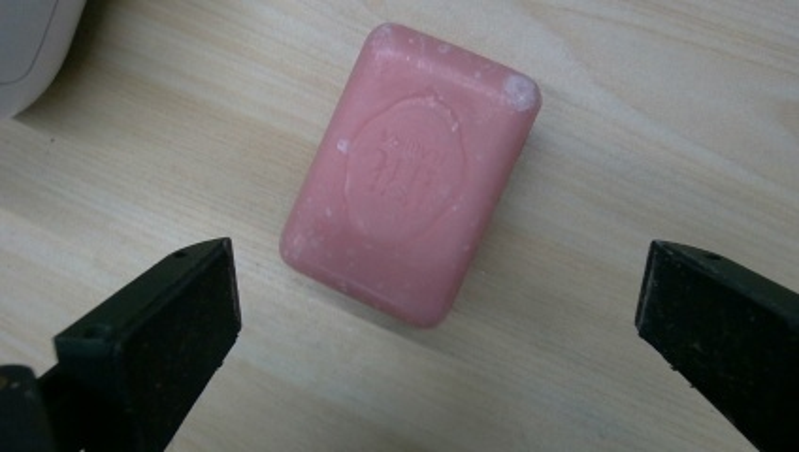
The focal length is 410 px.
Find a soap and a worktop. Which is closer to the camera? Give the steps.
Soap: pixel (409, 174), depth ≈ 11.2 cm
Worktop: pixel (611, 142), depth ≈ 13.3 cm
Depths: 11.2 < 13.3
Closer: soap
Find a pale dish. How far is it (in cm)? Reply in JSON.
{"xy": [32, 48], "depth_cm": 11.9}
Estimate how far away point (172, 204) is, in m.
0.149
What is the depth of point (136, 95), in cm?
15.0
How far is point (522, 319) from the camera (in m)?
0.136
